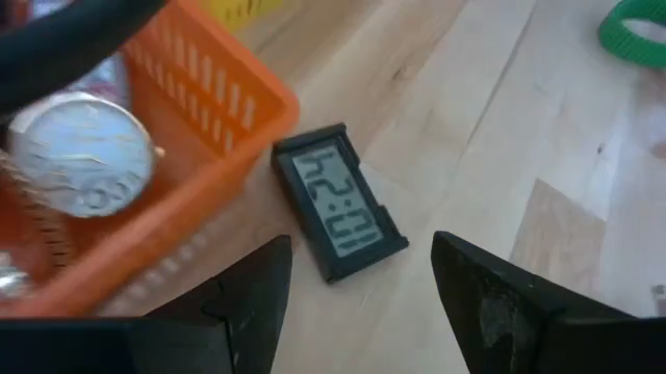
From the wrist camera's point of view, how high or low is the orange basket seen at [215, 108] relative to the gripper's aim? Use centimetres. Roughly is fine. Reply in plain English.
Shift 4 centimeters up to line up.

Right or left: which way to slide the gripper toward the orange basket? Reply in plain English.
The answer is left.

What's the approach distance from the fingertips to the orange basket? Use centimetres. Roughly is fine. Reply in plain English.
Roughly 3 centimeters ahead of the tips.

